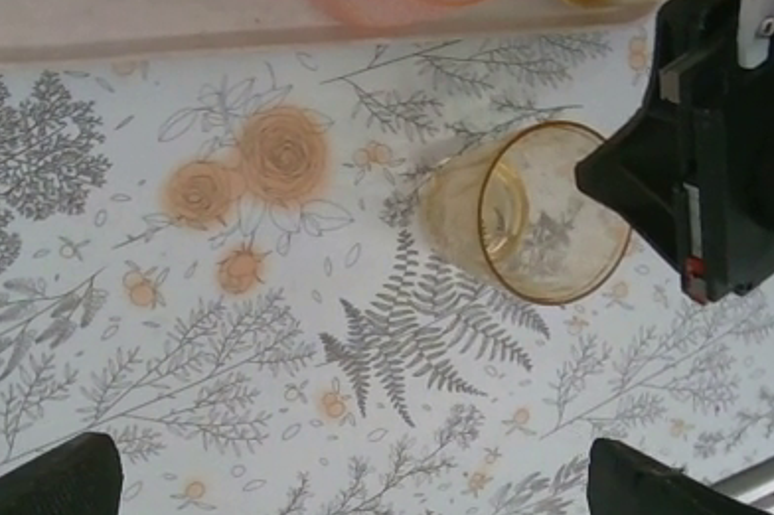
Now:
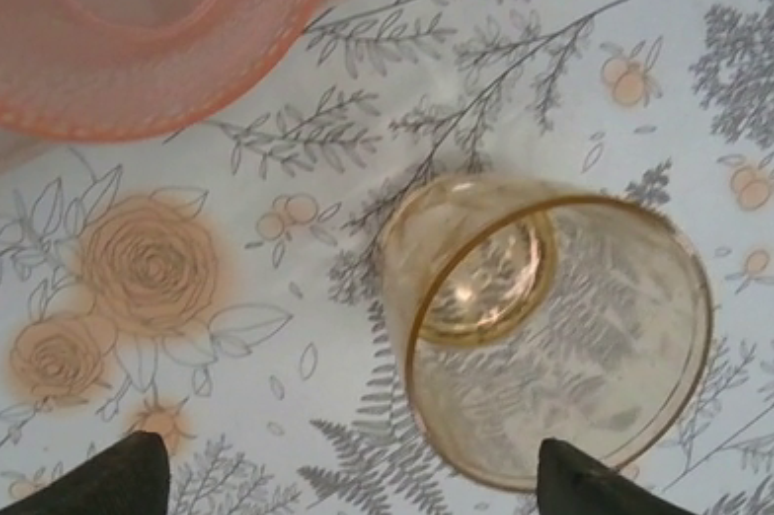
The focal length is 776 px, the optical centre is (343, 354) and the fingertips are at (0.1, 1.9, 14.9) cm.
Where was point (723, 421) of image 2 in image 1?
[585, 397]
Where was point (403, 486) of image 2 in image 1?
[382, 372]
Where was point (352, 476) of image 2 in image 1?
[352, 351]
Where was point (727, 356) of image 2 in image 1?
[595, 349]
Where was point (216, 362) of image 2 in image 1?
[297, 233]
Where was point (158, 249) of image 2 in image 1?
[292, 145]
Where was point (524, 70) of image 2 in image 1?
[521, 123]
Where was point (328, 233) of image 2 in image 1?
[392, 175]
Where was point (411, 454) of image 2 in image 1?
[394, 348]
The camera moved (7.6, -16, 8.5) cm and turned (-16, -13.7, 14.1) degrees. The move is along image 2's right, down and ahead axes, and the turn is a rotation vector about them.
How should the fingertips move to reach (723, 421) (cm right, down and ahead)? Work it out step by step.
In image 1: (585, 397)
Lens distortion: small
Corrected for the turn = (585, 397) rotated by (16, 13.7, -14.1) degrees = (798, 74)
Disparity in y = 74 - 421 = -347 px
Pixels from centre = 74 - 354 = -280 px
Depth = (focal length * move down - pixels from centre * move ahead) / disparity = (776 * (-16) - (-280) * 8.5) / (-347) = (-12416 - (-2380)) / (-347) = -10036 / (-347) = 28.9 cm
Right of the camera = (x - centre x) * depth / focal length = (723 - 343) * 28.9 / 776 = 14.2 cm
Down from the camera = (y - centre y) * depth / focal length = (421 - 354) * 28.9 / 776 = 2.5 cm
From the fingertips = (right, down, depth) - fingertips = (14.2, 2.5, 28.9) - (0.1, 1.9, 14.9) = (14.1, 0.6, 14.0) cm
Between the fingers? no
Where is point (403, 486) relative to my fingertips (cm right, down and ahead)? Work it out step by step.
In image 1: (382, 372)
Lens distortion: small
Corrected for the turn = (382, 372) rotated by (16, 13.7, -14.1) degrees = (554, 113)
Disparity in y = 113 - 486 = -373 px
Pixels from centre = 113 - 354 = -241 px
Depth = (focal length * move down - pixels from centre * move ahead) / disparity = (776 * (-16) - (-241) * 8.5) / (-373) = (-12416 - (-2048.5)) / (-373) = -10367.5 / (-373) = 27.8 cm
Right of the camera = (x - centre x) * depth / focal length = (403 - 343) * 27.8 / 776 = 2.1 cm
Down from the camera = (y - centre y) * depth / focal length = (486 - 354) * 27.8 / 776 = 4.7 cm
From the fingertips = (right, down, depth) - fingertips = (2.1, 4.7, 27.8) - (0.1, 1.9, 14.9) = (2.0, 2.8, 12.9) cm
Between the fingers? no
